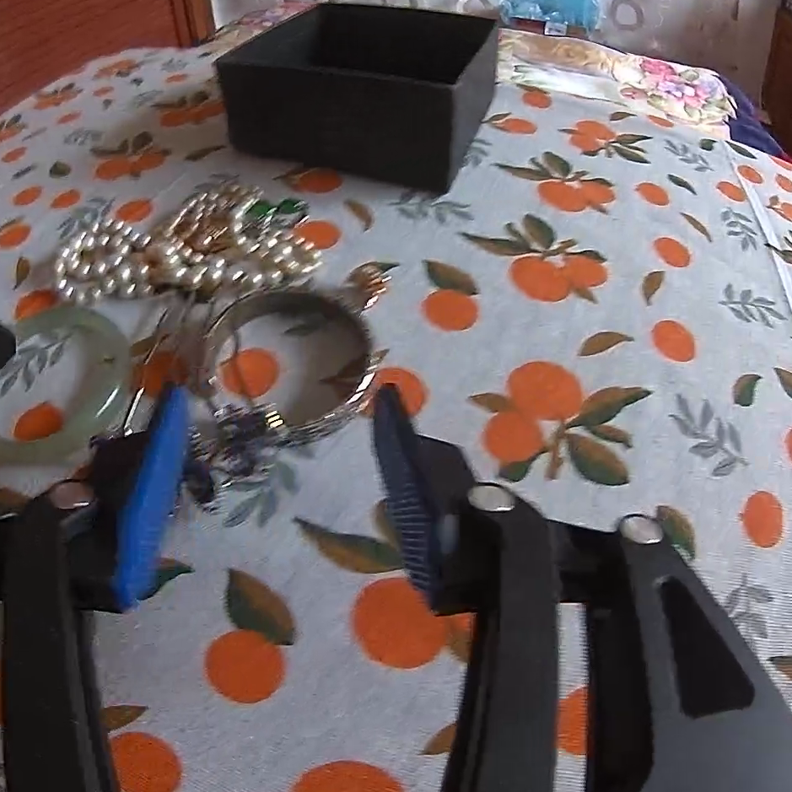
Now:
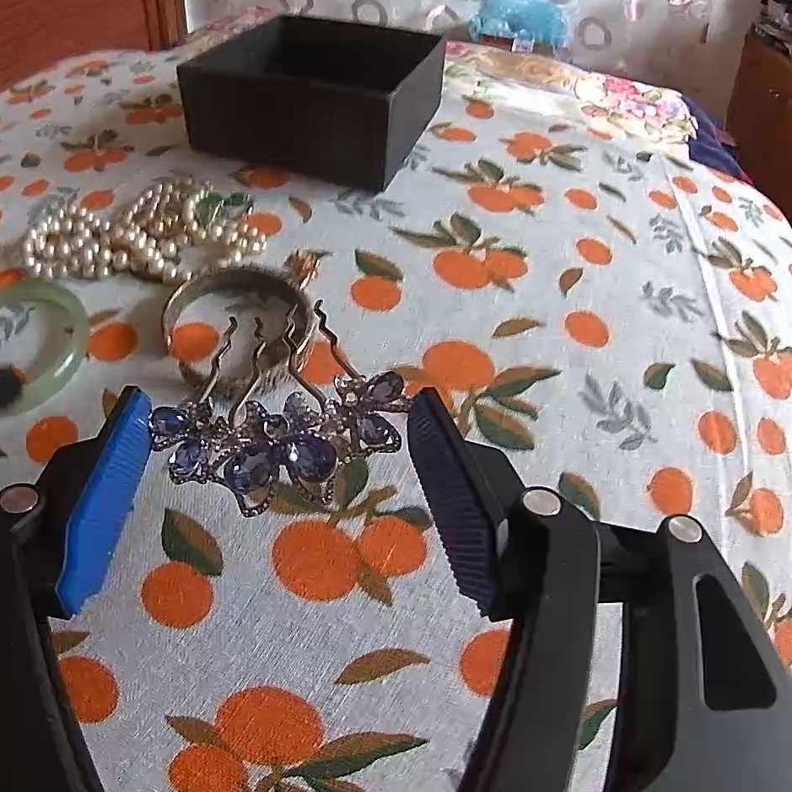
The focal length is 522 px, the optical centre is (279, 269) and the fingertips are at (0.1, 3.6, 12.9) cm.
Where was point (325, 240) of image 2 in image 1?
[390, 250]
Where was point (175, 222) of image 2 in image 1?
[222, 234]
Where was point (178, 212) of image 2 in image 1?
[225, 223]
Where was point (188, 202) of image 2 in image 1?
[235, 211]
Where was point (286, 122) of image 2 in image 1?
[338, 117]
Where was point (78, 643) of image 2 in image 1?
[135, 718]
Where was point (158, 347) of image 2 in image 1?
[209, 379]
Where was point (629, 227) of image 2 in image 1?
[703, 223]
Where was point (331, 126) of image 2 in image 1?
[389, 121]
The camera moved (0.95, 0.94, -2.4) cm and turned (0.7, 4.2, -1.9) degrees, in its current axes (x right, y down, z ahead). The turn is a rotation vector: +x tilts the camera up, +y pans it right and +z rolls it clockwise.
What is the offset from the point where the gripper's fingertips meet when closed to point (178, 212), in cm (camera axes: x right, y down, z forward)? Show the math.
Match in image 1: (225, 223)
Lens distortion: small
With the camera's turn undone = (225, 223) rotated by (-0.7, -4.2, 1.9) degrees = (188, 227)
Disparity in y = 227 - 212 = 15 px
Pixels from centre = 227 - 269 = -42 px
Depth = (focal length × move down - pixels from centre × move ahead) / disparity = (522 × 0.94 - (-42) × (-2.4)) / 15 = (490.68 - 100.8) / 15 = 389.88 / 15 = 26.0 cm
Right of the camera = (x - centre x) × depth / focal length = (178 - 279) × 26.0 / 522 = -5.0 cm
Down from the camera = (y - centre y) × depth / focal length = (212 - 269) × 26.0 / 522 = -2.8 cm
From the fingertips = (right, down, depth) - fingertips = (-5.0, -2.8, 26.0) - (0.1, 3.6, 12.9) = (-5.1, -6.4, 13.1) cm
Between the fingers? no
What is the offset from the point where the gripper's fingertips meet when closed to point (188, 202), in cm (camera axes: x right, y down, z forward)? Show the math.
Match in image 1: (235, 211)
Lens distortion: too large to triangulate
Estimated depth ≈ 24.9 cm
Right of the camera = (x - centre x) × depth / focal length = (188 - 279) × 24.9 / 522 = -4.3 cm
Down from the camera = (y - centre y) × depth / focal length = (202 - 269) × 24.9 / 522 = -3.2 cm
From the fingertips = (right, down, depth) - fingertips = (-4.3, -3.2, 24.9) - (0.1, 3.6, 12.9) = (-4.4, -6.8, 12.0) cm
Between the fingers? no
